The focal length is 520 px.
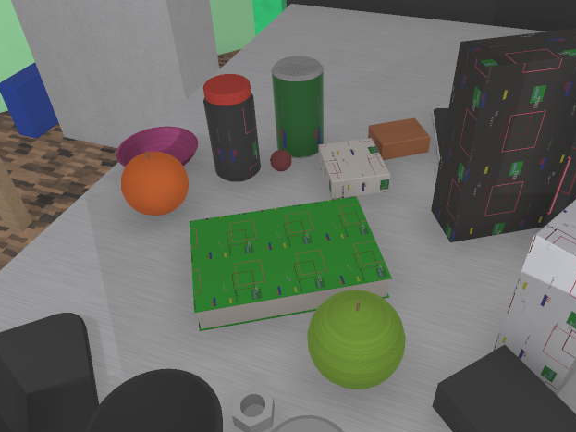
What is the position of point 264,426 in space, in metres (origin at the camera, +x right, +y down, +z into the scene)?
(-0.019, 0.172, 0.428)

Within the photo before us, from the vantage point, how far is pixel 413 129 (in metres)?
0.713

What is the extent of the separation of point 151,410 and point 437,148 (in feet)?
1.664

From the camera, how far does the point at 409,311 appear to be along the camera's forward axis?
515 mm

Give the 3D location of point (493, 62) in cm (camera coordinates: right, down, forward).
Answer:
(18.0, -13.4, 45.2)

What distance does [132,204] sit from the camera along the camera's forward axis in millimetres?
613

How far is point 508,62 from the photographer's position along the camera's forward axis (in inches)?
17.73

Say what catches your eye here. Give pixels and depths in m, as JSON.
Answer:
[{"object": "box", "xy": [353, 168], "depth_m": 0.649}, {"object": "book", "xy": [282, 261], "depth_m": 0.535}, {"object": "nut", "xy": [258, 421], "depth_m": 0.420}, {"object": "can", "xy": [299, 104], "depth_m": 0.662}]

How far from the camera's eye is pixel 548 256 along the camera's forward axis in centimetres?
36.6

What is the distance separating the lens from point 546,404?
39.4 centimetres

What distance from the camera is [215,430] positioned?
360mm

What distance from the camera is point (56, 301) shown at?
55.0 centimetres

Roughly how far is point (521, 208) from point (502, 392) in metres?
0.238
